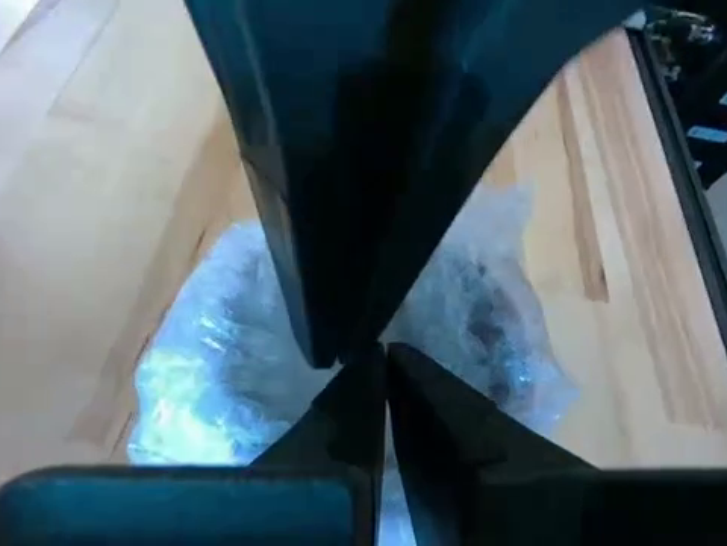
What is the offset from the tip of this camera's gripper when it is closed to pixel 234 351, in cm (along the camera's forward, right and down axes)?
(2.7, -4.2, 0.2)

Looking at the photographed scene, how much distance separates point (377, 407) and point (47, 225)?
23.3 cm

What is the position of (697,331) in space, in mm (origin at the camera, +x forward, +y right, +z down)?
(276, 184, 32)

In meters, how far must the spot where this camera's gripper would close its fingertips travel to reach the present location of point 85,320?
0.17

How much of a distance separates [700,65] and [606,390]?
40.4cm

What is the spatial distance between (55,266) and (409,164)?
210 mm

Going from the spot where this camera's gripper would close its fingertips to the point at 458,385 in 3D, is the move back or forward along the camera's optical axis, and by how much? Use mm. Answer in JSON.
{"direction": "back", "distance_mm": 28}

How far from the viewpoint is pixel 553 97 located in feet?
1.19

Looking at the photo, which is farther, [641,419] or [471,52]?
[641,419]

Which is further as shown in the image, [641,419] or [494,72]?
[641,419]

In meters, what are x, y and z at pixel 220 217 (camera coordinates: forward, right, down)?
(0.258, -0.076, -0.029)

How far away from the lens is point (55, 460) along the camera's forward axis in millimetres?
186

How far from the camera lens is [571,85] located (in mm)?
373

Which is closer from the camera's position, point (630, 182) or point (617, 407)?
point (617, 407)

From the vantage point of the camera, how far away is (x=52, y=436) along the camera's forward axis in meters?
0.19

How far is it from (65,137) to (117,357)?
0.14 meters

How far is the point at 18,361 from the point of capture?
7.95 inches

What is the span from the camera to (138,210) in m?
0.25

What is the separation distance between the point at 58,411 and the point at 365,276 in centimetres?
16.7

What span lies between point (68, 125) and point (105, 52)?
6.8cm

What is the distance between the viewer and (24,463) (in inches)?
7.23

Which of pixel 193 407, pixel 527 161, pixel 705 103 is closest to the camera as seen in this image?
pixel 193 407

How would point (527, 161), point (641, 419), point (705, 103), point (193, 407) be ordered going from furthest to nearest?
point (705, 103), point (527, 161), point (641, 419), point (193, 407)

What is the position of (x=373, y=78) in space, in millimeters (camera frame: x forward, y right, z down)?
(72, 1, -29)

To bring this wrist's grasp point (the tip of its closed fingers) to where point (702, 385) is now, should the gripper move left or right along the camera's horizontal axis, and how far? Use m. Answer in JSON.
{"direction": "right", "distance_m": 0.170}

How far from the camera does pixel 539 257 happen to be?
0.929 ft

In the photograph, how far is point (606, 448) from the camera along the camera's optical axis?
9.16 inches
